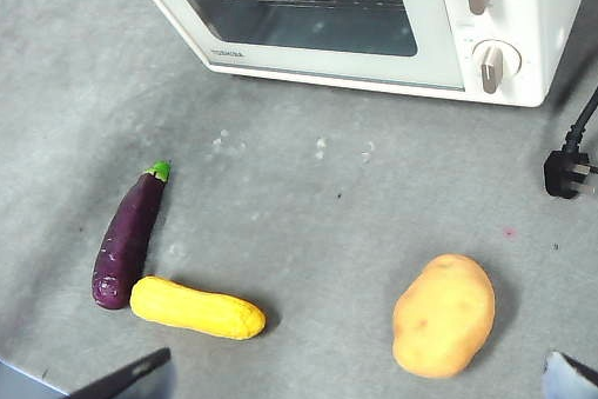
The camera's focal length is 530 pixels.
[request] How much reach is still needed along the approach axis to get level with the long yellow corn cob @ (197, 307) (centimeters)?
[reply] About 28.5 cm.
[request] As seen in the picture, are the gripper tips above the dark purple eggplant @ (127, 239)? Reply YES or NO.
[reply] NO.
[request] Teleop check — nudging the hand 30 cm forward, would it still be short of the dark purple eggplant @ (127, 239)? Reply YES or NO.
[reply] YES.
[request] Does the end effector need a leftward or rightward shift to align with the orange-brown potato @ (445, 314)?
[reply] Right.
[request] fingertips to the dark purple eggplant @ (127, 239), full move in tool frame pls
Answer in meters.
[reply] 0.225 m left; 0.095 m down; 0.370 m forward.
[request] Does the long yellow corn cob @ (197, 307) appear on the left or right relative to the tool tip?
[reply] Left.
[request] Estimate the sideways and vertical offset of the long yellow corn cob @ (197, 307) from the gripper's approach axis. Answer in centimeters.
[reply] 13.7 cm left; 12.6 cm down.
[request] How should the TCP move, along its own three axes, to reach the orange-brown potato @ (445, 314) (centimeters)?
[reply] 5.7 cm right; 9.0 cm down; 20.0 cm forward.
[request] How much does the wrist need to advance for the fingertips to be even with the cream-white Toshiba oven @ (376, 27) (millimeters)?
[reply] About 347 mm.
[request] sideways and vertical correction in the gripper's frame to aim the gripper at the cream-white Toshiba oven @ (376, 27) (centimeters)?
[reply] 1.3 cm right; 9.1 cm up.
